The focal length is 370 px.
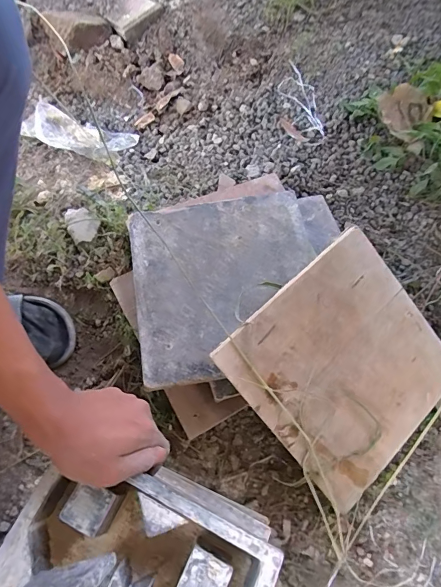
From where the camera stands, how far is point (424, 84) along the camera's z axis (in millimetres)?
666

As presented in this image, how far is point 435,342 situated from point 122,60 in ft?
2.512

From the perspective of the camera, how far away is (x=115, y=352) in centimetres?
54.7

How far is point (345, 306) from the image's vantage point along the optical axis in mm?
451

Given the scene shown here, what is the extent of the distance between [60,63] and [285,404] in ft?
2.555

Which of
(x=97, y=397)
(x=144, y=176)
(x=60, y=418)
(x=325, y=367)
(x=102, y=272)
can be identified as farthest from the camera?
(x=144, y=176)

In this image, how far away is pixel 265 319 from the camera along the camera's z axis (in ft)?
1.403

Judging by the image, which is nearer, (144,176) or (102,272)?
(102,272)

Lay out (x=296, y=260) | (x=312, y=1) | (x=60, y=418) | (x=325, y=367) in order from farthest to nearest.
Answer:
(x=312, y=1), (x=296, y=260), (x=325, y=367), (x=60, y=418)

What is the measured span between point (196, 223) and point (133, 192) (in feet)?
0.541

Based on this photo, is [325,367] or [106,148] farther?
[106,148]

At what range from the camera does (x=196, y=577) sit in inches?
13.03

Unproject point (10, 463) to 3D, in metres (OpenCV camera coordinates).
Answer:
(-0.272, 0.219, 0.494)

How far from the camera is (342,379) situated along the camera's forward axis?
17.79 inches

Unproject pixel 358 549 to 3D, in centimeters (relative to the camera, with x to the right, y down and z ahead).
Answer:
(16.0, 29.7, 45.0)

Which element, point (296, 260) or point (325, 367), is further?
point (296, 260)

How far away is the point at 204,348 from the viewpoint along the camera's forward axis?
0.471 m

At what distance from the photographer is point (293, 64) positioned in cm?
70.2

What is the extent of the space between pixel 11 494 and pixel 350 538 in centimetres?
41.8

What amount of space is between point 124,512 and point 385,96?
71.4 centimetres

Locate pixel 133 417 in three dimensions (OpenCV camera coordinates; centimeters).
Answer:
(-8.5, 12.1, 37.2)

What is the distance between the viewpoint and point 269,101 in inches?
27.04

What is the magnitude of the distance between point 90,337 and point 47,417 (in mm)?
239
